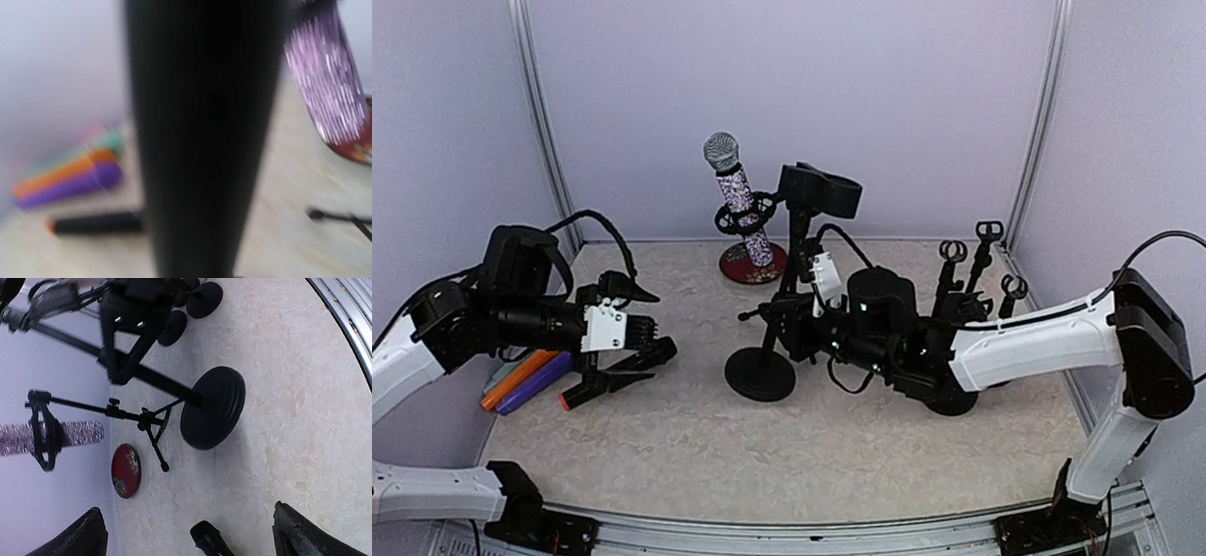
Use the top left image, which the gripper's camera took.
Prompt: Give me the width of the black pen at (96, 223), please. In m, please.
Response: Roughly 0.030m.

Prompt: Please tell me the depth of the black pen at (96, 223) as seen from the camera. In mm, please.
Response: Roughly 412mm.

